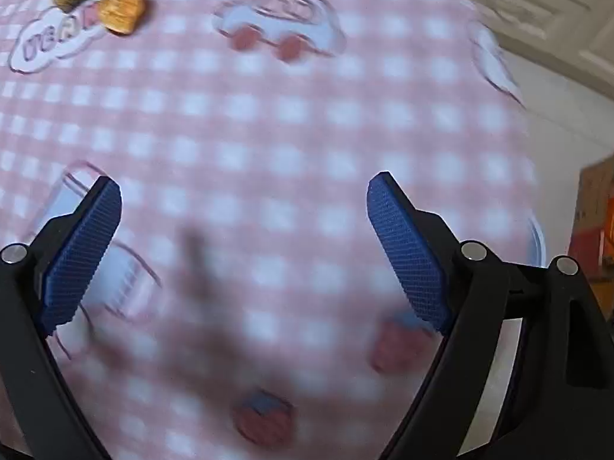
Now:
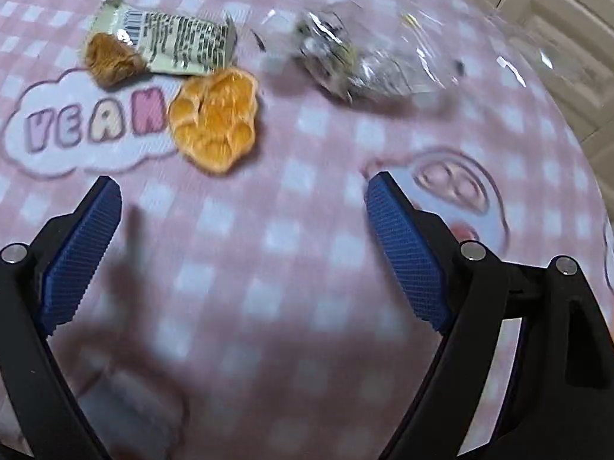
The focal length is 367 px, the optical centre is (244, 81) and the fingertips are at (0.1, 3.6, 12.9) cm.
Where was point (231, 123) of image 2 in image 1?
[133, 4]
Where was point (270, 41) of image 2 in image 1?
out of view
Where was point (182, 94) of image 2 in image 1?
out of view
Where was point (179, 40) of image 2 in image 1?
out of view
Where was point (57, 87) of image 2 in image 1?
[40, 21]
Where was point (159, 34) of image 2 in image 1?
out of view
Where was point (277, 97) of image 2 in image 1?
out of view
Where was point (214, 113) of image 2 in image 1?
[123, 2]
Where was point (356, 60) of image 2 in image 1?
out of view
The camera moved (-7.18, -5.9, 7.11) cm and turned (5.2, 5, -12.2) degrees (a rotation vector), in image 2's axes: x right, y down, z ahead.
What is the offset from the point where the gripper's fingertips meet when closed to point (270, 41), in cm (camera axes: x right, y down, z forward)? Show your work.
In image 1: out of view, so can't triangulate
Depth by eye ≈ 16.4 cm
Right of the camera = (x - centre x) × depth / focal length = (270 - 244) × 16.4 / 367 = 1.2 cm
Down from the camera = (y - centre y) × depth / focal length = (41 - 81) × 16.4 / 367 = -1.8 cm
From the fingertips = (right, down, depth) - fingertips = (1.2, -1.8, 16.4) - (0.1, 3.6, 12.9) = (1.1, -5.4, 3.5) cm
If I closed now, would that point be between the fingertips? no
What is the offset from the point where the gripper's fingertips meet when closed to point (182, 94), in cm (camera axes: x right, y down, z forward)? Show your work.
In image 1: out of view, so can't triangulate
Depth by eye ≈ 14.2 cm
Right of the camera = (x - centre x) × depth / focal length = (182 - 244) × 14.2 / 367 = -2.4 cm
Down from the camera = (y - centre y) × depth / focal length = (94 - 81) × 14.2 / 367 = 0.5 cm
From the fingertips = (right, down, depth) - fingertips = (-2.4, 0.5, 14.2) - (0.1, 3.6, 12.9) = (-2.5, -3.1, 1.3) cm
If I closed now, would that point be between the fingertips? no
